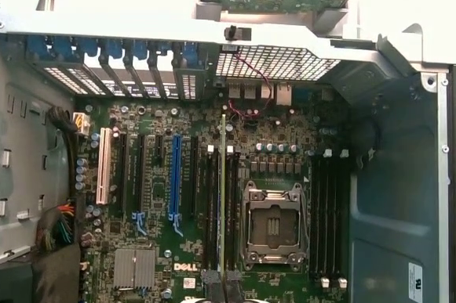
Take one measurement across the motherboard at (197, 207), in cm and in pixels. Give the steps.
Real size ≈ 30.2 cm
Edges: (86, 213), (345, 201)
Apparent size = √((345 − 86)² + (213 − 201)²) = 259 px
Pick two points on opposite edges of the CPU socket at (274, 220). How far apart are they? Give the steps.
Real size ≈ 8.4 cm
Edges: (273, 263), (275, 190)
Apparent size = √((275 − 273)² + (263 − 190)²) = 73 px
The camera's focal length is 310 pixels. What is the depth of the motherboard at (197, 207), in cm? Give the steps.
Distance = focal length × real size ÷ apparent size = 310 × 30.2 ÷ 259 = 36.1 cm
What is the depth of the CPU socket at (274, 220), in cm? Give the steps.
Distance = focal length × real size ÷ apparent size = 310 × 8.4 ÷ 73 = 35.7 cm
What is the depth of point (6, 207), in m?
0.24
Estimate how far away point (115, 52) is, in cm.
24.9
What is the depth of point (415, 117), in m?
0.26
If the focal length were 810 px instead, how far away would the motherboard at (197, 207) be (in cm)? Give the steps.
Distance = focal length × real size ÷ apparent size = 810 × 30.2 ÷ 259 = 94.4 cm
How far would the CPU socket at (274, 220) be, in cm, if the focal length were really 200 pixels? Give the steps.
Distance = focal length × real size ÷ apparent size = 200 × 8.4 ÷ 73 = 23.0 cm
